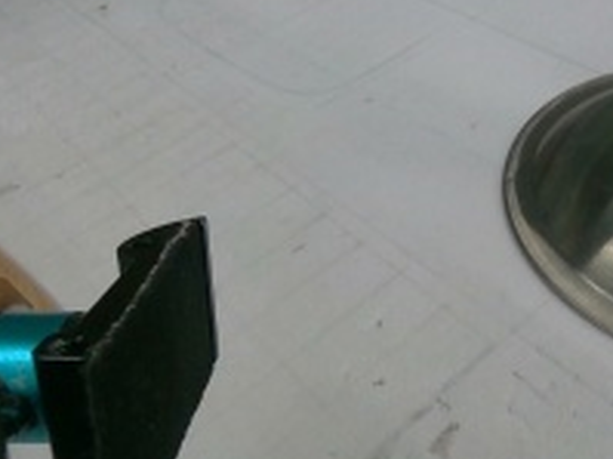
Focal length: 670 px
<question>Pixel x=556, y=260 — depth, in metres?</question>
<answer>approx. 0.202 m</answer>
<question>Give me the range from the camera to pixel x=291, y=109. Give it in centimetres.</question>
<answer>approx. 28.3 cm</answer>
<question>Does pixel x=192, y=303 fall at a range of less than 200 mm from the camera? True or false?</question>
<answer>true</answer>
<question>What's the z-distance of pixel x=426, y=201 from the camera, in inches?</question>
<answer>approx. 9.2 in</answer>
